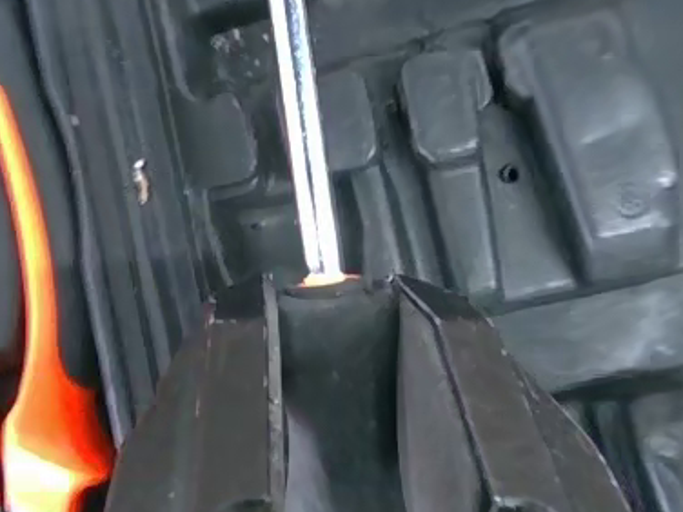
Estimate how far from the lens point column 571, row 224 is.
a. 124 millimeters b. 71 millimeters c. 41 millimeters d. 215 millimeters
a
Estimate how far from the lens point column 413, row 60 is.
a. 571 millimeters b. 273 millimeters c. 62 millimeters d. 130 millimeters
d
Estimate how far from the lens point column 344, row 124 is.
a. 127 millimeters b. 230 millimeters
a
